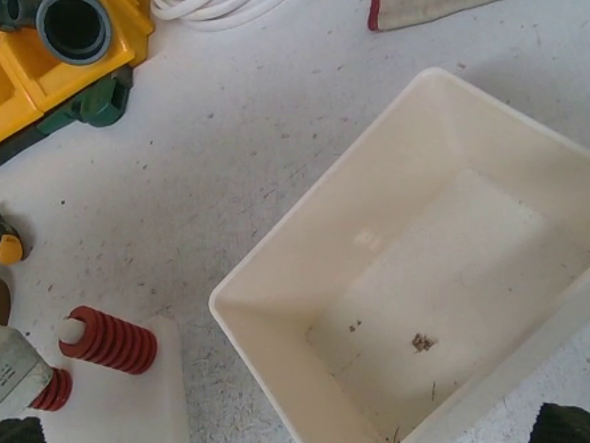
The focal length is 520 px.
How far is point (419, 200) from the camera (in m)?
0.267
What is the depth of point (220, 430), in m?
0.293
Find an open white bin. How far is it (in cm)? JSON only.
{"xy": [317, 228], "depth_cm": 24.1}
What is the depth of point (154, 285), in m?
0.363
